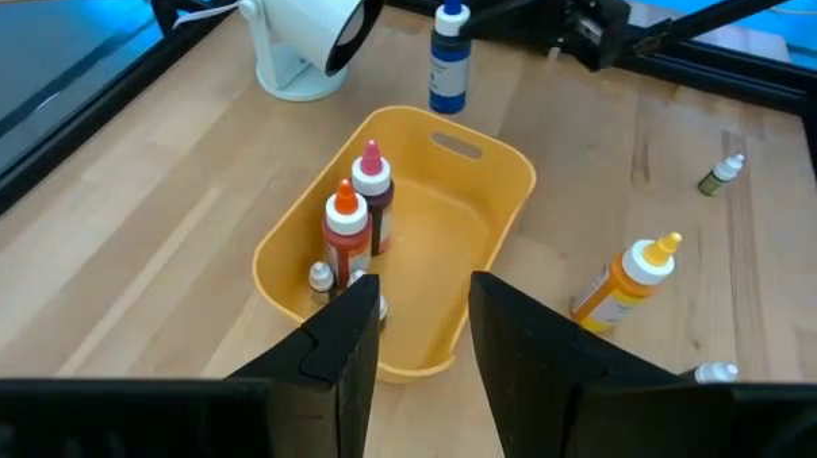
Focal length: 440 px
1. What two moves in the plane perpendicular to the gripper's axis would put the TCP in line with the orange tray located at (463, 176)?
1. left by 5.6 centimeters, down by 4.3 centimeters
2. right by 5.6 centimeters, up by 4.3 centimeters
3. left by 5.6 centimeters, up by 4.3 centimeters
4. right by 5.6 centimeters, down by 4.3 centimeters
4
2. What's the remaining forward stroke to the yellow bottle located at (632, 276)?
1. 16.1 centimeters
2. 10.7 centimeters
1
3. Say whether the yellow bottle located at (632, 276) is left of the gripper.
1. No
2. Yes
1
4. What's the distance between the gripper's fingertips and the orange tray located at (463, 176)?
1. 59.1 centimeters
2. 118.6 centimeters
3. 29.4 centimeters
3
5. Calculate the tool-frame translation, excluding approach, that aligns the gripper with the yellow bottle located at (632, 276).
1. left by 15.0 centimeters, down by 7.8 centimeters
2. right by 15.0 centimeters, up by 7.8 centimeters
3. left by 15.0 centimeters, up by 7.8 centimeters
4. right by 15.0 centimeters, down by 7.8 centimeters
4
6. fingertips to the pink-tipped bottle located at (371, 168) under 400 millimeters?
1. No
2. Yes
2
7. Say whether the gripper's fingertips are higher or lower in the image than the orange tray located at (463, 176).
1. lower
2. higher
1
